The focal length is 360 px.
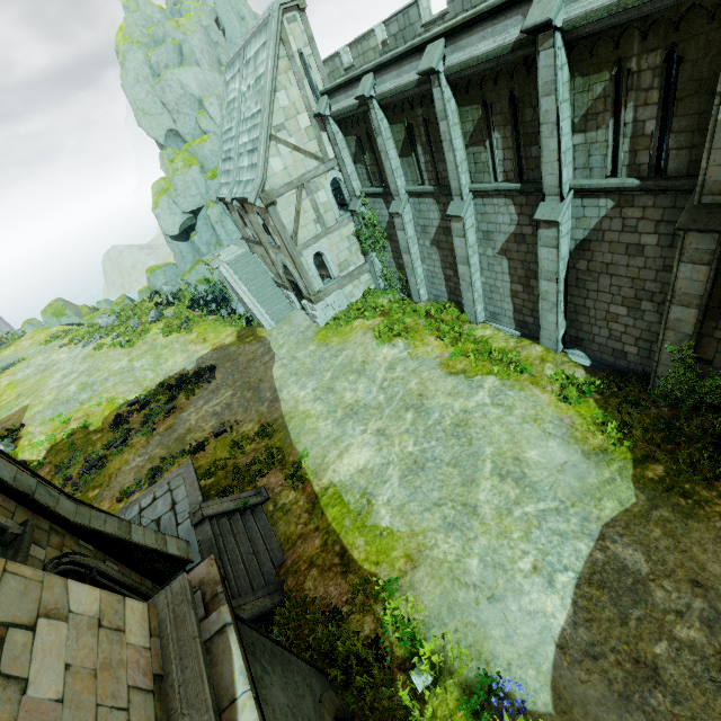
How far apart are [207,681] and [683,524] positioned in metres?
9.92

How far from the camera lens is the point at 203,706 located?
3936 millimetres

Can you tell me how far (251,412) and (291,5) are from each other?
1758 cm

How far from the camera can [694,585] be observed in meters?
7.36

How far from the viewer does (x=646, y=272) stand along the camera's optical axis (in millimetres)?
9734

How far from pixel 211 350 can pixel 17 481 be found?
17.0 m

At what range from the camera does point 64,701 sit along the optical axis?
10.2ft

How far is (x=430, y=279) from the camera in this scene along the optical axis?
1778cm

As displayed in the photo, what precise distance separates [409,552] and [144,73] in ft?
120

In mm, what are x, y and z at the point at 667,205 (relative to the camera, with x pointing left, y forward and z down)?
(-7358, 8641, -3713)

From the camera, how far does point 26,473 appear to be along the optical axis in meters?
8.12

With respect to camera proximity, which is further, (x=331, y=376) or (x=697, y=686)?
(x=331, y=376)

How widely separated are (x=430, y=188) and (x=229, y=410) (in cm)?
1391

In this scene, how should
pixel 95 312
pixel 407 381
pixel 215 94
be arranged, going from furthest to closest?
pixel 95 312 > pixel 215 94 > pixel 407 381

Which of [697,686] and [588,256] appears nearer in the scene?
[697,686]

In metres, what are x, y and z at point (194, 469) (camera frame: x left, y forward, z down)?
(6.42, 13.93, 4.20)

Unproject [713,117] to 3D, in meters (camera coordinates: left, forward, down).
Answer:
(-6.79, 6.93, -4.66)

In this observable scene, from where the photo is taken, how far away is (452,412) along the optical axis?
12.4 meters

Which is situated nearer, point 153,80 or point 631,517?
point 631,517

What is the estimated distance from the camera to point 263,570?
1048 cm

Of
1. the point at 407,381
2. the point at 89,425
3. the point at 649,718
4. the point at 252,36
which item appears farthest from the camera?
the point at 89,425

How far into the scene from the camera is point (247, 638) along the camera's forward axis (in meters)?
5.57

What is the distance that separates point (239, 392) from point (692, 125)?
18.8m
